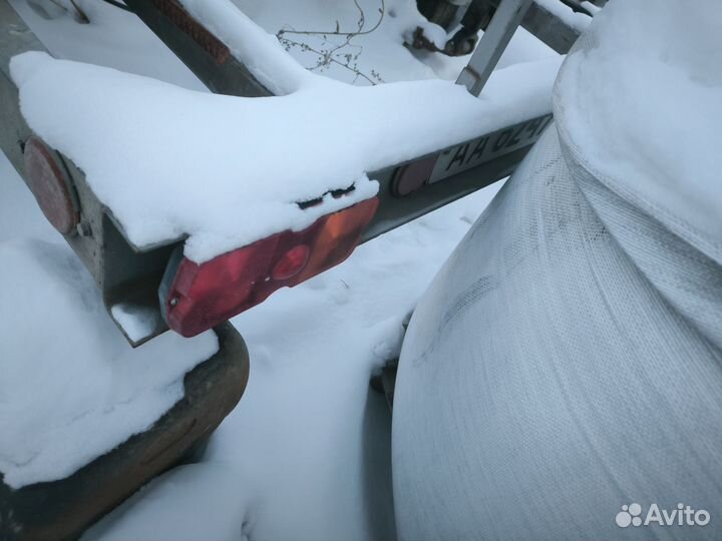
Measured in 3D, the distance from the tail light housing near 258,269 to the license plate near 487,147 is 46.7 cm.
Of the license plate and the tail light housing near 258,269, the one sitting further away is the license plate.
